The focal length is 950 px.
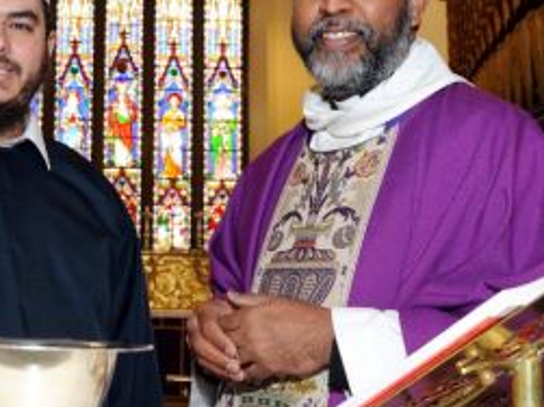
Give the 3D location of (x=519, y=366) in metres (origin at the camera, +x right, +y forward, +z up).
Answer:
(0.30, 1.19, -0.20)

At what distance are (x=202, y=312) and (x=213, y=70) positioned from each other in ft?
32.8

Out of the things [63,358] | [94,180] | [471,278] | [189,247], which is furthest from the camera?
[189,247]

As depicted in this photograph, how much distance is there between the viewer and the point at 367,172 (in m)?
2.21

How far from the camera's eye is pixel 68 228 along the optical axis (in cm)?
216

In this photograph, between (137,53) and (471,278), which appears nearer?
(471,278)

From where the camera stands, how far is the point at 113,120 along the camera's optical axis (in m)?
11.3

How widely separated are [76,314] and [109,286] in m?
0.14

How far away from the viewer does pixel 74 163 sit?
7.75 ft

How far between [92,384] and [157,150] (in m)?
10.6

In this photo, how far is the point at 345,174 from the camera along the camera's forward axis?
7.39ft

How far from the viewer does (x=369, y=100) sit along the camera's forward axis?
2.25 metres

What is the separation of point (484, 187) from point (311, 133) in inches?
25.1

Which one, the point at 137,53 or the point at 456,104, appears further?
the point at 137,53

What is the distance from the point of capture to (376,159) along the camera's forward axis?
2.22 m

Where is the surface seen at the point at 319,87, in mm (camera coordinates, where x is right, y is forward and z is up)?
(114, 2356, 284)

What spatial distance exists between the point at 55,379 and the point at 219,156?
10.6m

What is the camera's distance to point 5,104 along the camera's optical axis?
211 centimetres

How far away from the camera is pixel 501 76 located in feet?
16.8

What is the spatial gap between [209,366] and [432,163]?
0.65m

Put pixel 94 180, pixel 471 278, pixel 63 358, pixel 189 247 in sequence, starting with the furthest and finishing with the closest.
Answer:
pixel 189 247 > pixel 94 180 > pixel 471 278 > pixel 63 358

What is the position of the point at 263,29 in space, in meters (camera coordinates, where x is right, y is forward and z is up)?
(-0.12, 11.49, 2.09)
